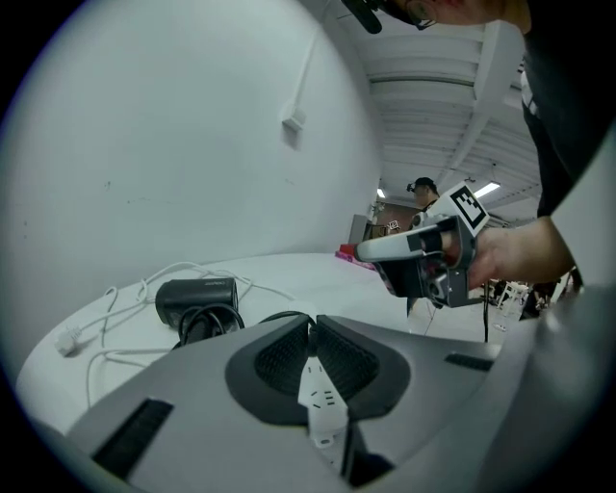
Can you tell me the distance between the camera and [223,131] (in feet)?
1.039

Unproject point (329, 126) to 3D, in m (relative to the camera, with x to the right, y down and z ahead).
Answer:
(0.112, -0.690, 0.699)

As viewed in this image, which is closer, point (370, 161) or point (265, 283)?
point (265, 283)

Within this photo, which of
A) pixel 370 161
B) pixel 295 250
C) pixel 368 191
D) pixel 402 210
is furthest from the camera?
pixel 402 210

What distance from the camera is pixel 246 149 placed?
15.59 inches

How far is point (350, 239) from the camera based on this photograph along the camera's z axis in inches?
56.00

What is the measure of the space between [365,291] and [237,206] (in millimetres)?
482

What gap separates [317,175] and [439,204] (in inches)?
26.51

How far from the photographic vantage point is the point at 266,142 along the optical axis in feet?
1.446

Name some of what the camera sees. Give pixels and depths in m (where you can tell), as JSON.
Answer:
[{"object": "strip", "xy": [317, 391]}, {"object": "dryer", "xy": [197, 297], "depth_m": 0.162}]

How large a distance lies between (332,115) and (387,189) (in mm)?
4675

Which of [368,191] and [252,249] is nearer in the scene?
[252,249]

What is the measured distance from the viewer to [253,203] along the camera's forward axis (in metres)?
0.479

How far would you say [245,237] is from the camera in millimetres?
490

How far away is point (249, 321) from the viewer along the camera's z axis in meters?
0.226

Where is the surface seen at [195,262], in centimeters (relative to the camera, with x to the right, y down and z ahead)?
(-33.6, 4.9, 36.1)

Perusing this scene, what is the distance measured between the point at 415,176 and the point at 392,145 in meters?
1.339

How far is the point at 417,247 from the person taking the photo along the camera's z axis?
0.139m
